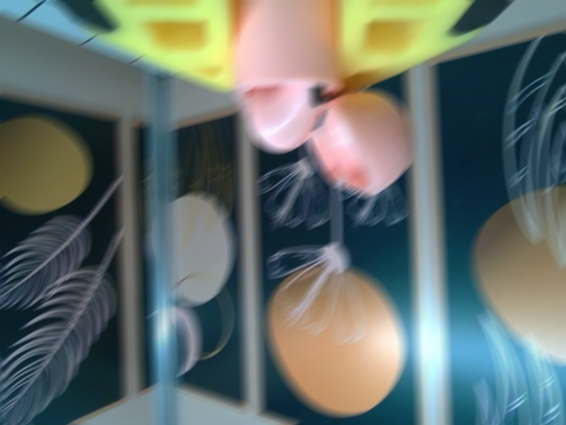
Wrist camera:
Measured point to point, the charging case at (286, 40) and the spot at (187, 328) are 88.4 cm apart.
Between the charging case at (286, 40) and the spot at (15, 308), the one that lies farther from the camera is the spot at (15, 308).
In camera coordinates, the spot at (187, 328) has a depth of 86.4 cm.
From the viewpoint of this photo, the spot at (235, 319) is 77.7 cm away.
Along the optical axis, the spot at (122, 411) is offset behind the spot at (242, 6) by 73.6 cm.
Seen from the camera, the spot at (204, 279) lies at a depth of 82.8 cm.
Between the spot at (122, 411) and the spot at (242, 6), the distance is 93.6 cm.
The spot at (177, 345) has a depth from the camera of 88.4 cm.
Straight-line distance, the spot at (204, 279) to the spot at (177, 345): 19.4 cm.
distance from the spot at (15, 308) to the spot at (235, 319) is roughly 39.6 cm
